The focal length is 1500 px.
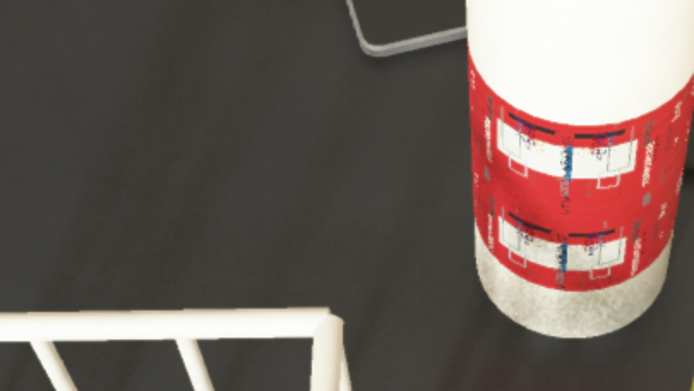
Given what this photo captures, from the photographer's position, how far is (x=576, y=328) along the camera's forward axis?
656 millimetres

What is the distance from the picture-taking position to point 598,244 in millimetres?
601

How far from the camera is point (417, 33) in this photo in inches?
29.99

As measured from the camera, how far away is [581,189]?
0.57m

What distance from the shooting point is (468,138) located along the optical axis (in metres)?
0.73

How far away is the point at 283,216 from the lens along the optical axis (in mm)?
715

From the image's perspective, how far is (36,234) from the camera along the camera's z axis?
72.2 cm

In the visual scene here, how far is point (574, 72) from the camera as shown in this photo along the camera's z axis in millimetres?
514

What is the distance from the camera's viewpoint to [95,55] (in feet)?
2.57
